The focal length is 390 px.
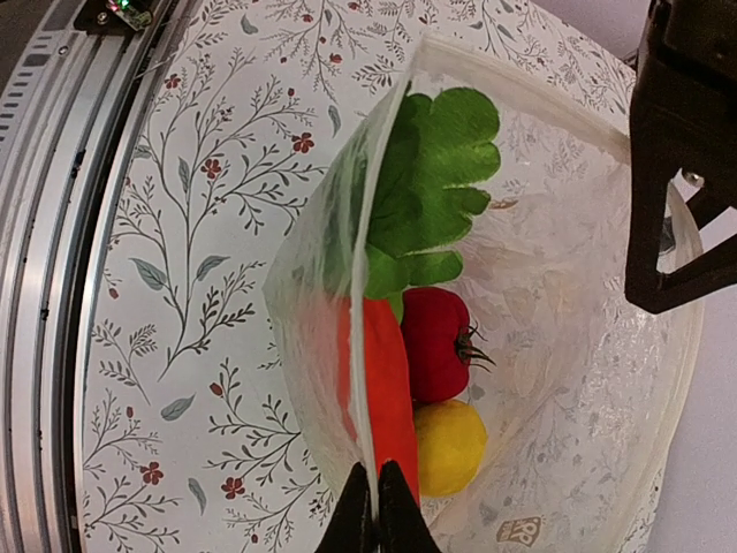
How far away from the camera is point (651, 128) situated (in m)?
0.07

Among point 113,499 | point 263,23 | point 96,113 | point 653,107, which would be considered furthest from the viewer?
point 263,23

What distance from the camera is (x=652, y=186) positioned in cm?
8.0

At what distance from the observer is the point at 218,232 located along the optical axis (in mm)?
277

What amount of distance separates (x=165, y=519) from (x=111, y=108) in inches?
13.03

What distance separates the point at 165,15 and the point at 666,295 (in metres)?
0.43

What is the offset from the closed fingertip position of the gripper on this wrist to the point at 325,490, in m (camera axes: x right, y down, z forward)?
(-0.037, 0.116, 0.181)

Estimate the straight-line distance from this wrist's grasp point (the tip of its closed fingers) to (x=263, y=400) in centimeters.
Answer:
19.9

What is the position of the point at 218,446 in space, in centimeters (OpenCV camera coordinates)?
(-11.2, 12.6, 25.5)

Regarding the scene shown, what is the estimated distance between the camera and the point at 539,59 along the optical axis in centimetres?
42.6

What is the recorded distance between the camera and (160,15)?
0.28m

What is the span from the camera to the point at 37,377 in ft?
0.71

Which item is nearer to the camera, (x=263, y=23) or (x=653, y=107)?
(x=653, y=107)

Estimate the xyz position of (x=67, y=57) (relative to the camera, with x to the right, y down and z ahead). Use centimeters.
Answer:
(-27.5, -19.7, 24.4)

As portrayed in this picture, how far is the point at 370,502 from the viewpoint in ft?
0.25

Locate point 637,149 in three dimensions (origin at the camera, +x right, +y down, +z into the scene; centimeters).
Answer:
(6.3, -2.9, 7.4)

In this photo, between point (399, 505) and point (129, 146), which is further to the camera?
point (129, 146)

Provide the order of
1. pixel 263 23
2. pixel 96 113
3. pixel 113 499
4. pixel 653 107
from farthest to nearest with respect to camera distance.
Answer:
pixel 263 23 > pixel 96 113 > pixel 113 499 > pixel 653 107

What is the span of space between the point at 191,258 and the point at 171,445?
0.458 feet

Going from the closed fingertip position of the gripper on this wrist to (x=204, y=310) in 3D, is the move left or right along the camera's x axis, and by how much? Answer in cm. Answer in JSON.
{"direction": "left", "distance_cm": 12.1}

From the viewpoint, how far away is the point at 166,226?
0.26 m

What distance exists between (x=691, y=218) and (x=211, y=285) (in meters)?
0.29

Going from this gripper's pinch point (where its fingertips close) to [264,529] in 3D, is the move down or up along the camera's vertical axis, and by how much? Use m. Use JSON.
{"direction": "down", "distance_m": 0.147}

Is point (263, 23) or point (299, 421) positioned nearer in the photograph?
point (299, 421)

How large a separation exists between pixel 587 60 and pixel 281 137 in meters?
0.48

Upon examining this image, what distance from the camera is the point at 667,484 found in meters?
0.42

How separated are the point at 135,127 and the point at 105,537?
0.33 metres
